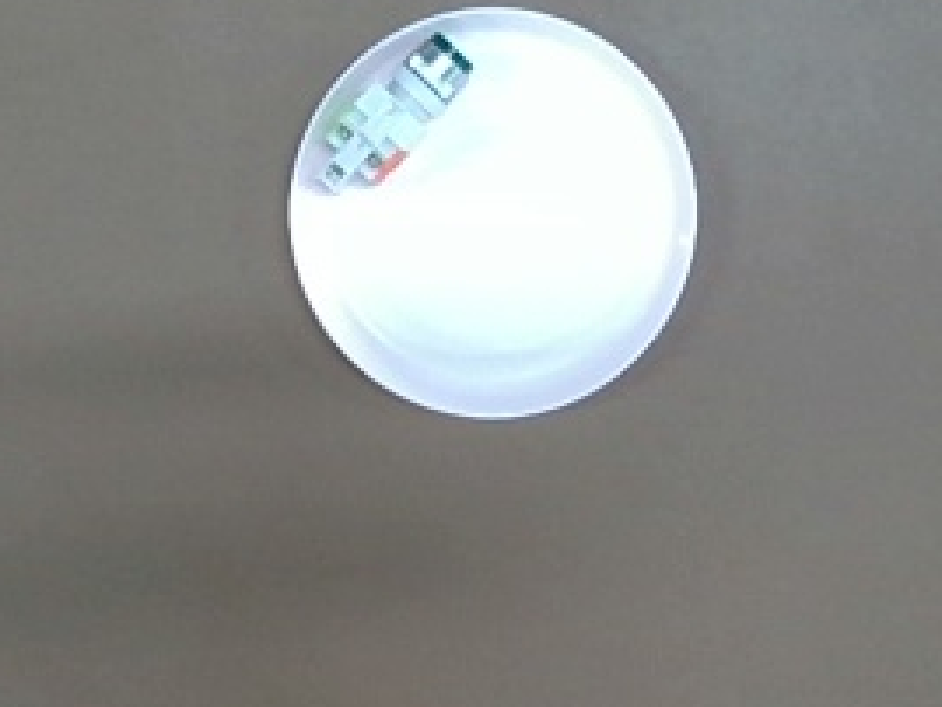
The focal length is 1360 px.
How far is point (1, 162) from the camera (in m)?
0.635
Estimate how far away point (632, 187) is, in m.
0.619
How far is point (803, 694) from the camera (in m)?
0.662
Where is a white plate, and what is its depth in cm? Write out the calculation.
Location: (492, 281)
Edges: (350, 69), (634, 354)
Size in pixels = sqrt((634 - 350)^2 + (354 - 69)^2) = 402 px
Real size ≈ 18.2 cm
Depth = focal length * real size / size in pixels = 1360 * 18.2 / 402 = 61.6 cm
